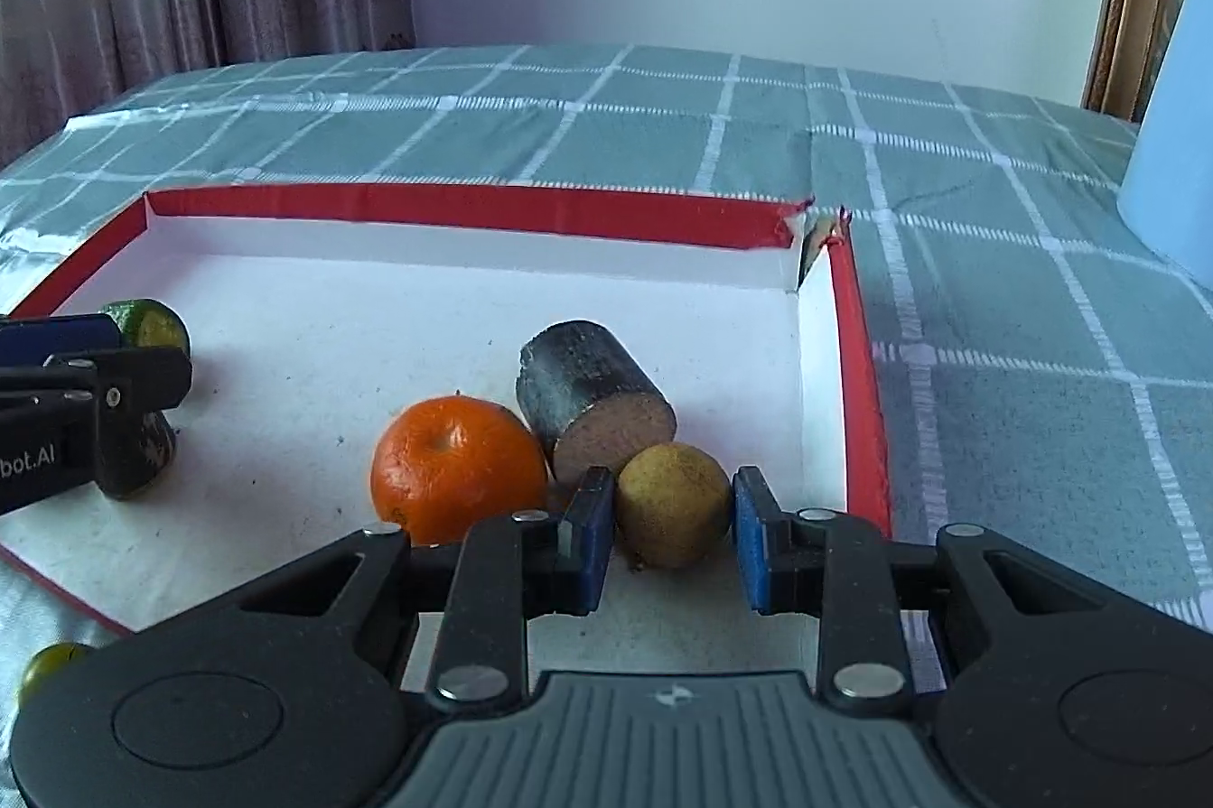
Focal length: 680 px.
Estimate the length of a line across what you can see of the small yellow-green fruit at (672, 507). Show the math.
Real span ≈ 2.7 cm
Endpoints: (672, 442), (672, 568)
Span in the image = 568 − 442 = 126 px
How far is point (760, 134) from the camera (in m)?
0.386
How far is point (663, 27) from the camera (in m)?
1.038
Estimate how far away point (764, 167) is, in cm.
34.9
